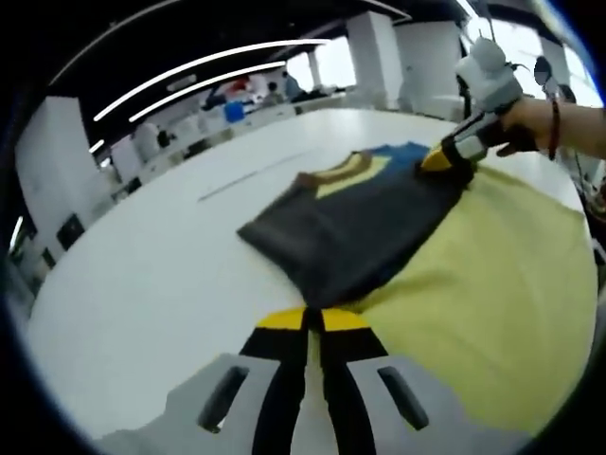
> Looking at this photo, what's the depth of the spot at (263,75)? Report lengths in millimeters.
4793
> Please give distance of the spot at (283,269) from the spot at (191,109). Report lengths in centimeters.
658.3
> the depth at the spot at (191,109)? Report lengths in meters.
4.541
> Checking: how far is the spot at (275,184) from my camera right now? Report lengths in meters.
0.306
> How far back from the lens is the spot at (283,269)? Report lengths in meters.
0.162
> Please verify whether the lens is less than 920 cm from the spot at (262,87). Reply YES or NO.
YES.
